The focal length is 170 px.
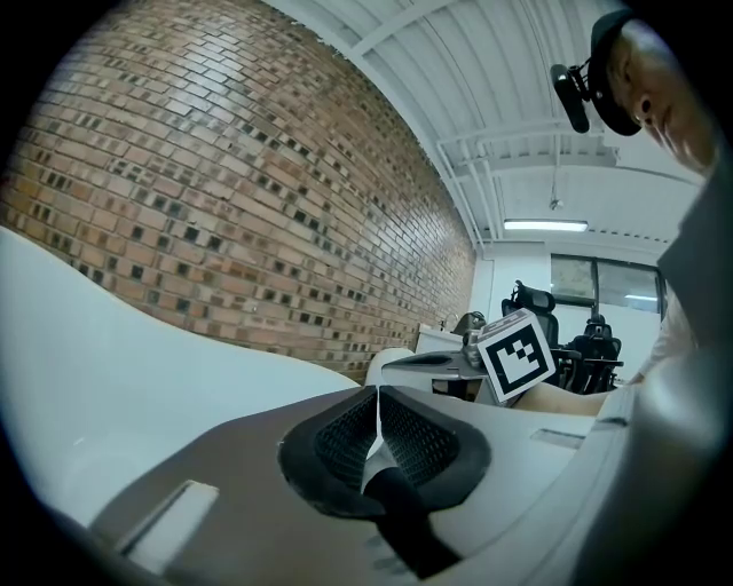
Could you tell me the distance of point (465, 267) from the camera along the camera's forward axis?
2.484m

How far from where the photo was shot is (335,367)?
2.957 ft

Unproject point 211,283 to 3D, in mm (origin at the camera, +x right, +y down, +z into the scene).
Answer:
(-541, -37, 472)

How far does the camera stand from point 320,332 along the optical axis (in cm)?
81.5

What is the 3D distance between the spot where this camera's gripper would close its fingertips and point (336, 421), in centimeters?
5.0

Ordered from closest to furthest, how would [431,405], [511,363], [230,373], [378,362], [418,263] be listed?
1. [431,405]
2. [511,363]
3. [230,373]
4. [378,362]
5. [418,263]

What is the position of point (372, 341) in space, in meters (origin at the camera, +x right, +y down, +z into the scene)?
(0.025, 0.311, 1.099)

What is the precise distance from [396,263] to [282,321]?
82.6 cm

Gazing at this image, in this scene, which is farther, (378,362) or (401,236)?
(401,236)

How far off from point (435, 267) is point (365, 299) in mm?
988

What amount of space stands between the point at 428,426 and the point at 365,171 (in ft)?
3.747

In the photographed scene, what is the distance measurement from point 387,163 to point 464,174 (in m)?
1.300

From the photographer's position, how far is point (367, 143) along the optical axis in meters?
0.863

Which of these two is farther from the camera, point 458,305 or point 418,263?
point 458,305

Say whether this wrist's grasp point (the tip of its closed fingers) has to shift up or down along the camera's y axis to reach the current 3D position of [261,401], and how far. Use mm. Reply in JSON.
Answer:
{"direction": "down", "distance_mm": 365}

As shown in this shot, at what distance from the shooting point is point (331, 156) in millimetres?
724

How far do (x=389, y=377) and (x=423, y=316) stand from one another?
4.705 ft

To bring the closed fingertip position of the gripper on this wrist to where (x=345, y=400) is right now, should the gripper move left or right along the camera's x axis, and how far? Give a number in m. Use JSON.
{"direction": "left", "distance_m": 0.021}

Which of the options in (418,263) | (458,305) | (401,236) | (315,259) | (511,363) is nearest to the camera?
(511,363)

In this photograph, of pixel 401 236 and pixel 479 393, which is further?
pixel 401 236

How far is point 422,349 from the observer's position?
4.885 ft

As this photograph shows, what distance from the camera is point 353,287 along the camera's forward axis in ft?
3.063

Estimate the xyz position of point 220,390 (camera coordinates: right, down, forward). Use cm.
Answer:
(-52.1, 34.1, 44.7)

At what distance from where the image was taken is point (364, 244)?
3.143ft

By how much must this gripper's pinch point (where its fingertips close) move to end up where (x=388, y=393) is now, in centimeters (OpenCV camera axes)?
(0.4, 0.5, -1.7)

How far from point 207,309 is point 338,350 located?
0.641m

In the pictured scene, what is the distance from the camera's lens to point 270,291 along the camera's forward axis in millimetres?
631
